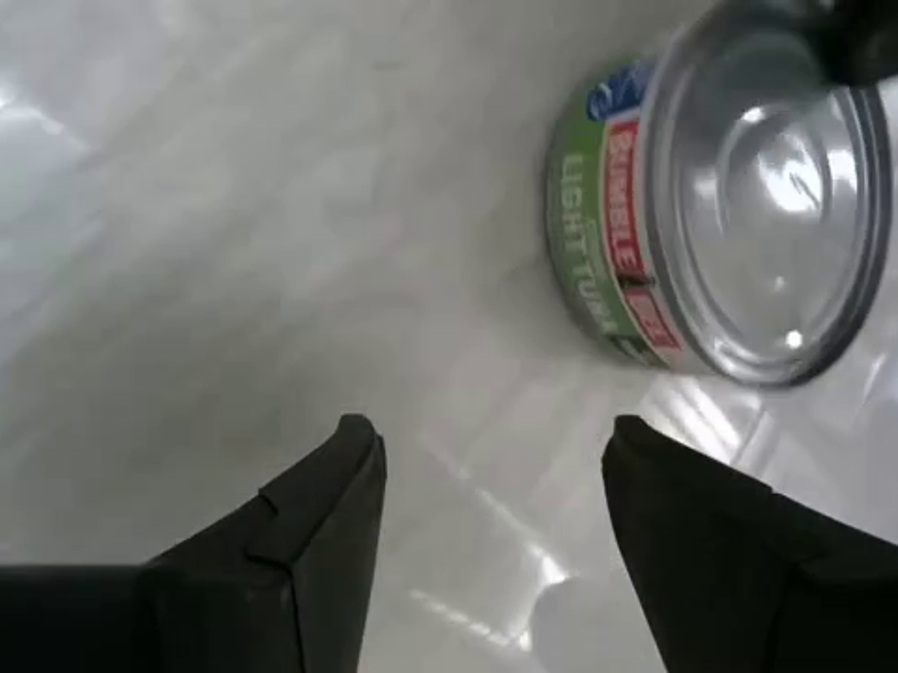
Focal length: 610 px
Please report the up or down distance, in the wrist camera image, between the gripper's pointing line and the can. Move 47 millimeters up.
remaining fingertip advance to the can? About 28 millimeters along the axis.
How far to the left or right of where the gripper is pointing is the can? Maybe 46 millimeters right.
